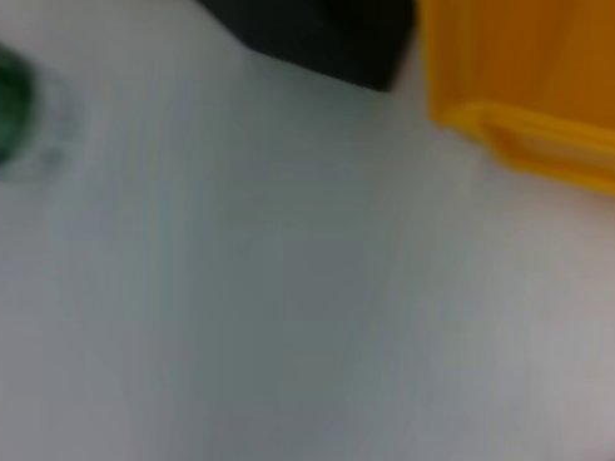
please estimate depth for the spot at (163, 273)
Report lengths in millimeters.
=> 307 mm
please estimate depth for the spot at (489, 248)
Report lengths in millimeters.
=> 261 mm
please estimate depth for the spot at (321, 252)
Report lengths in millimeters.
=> 283 mm
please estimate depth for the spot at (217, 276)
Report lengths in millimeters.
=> 298 mm
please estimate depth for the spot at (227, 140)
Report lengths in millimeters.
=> 307 mm
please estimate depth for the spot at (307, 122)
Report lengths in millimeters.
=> 295 mm
